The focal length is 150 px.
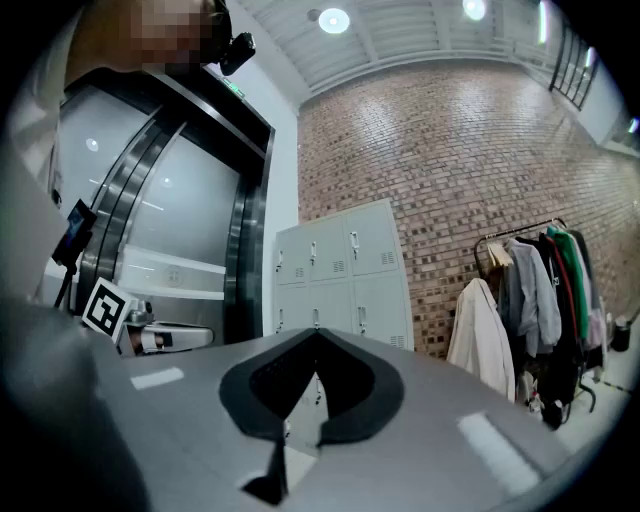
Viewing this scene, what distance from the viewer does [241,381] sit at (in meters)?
0.041
